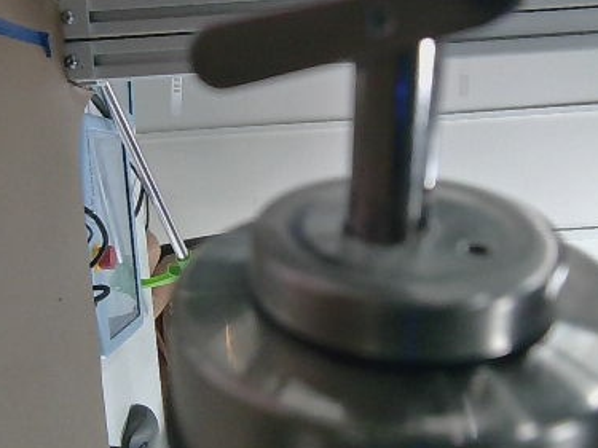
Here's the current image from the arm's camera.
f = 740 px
distance camera to the spot at (482, 263) (m)	0.17
extra camera distance the spot at (334, 188) compared to the spot at (224, 375) (m)	0.04
depth of the spot at (448, 281) (m)	0.16
lens-to-spot at (350, 42) distance (m)	0.16
front-most of the spot at (278, 334), the spot at (106, 216)	spot at (278, 334)
the spot at (278, 334) ↔ the spot at (448, 281) distance (m)	0.04
the spot at (224, 375)–the spot at (106, 216) distance (m)	0.83
distance from the spot at (350, 42) to the spot at (334, 188) (m)	0.05
